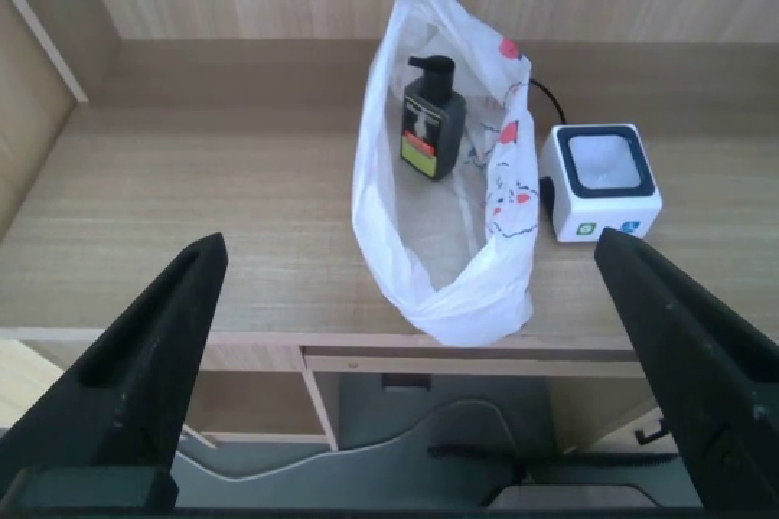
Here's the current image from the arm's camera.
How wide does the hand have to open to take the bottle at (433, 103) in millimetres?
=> 65
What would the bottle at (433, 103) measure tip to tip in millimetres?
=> 130
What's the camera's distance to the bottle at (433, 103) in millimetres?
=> 468
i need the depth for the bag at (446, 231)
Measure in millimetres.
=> 506
